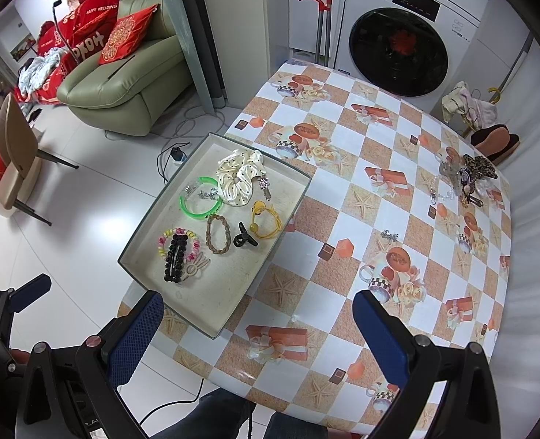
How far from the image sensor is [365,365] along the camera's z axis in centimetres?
28.6

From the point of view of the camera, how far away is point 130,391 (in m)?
0.693

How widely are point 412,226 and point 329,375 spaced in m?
0.298

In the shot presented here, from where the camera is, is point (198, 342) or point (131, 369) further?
point (198, 342)

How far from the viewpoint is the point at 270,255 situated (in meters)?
0.352

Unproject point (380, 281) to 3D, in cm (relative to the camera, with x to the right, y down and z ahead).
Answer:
(18.4, 10.0, 33.2)

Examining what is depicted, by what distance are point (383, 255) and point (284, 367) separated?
0.798 ft

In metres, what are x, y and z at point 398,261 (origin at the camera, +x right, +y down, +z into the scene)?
(0.224, 0.070, 0.342)

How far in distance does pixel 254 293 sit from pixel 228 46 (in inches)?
40.37

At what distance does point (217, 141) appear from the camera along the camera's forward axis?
1.348 ft

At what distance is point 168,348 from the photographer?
29.4cm

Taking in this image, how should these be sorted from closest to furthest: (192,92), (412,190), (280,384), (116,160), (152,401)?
(280,384) → (412,190) → (152,401) → (116,160) → (192,92)

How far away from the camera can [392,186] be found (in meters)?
0.389

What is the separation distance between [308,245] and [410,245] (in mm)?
193

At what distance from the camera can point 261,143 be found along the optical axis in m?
0.424

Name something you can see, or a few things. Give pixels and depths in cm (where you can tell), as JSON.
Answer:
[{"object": "shallow grey tray", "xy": [227, 290], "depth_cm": 33.0}, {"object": "washing machine", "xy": [399, 45]}, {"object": "checked tablecloth", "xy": [337, 206], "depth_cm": 37.7}]

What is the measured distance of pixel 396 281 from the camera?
0.331m

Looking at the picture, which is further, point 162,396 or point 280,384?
point 162,396
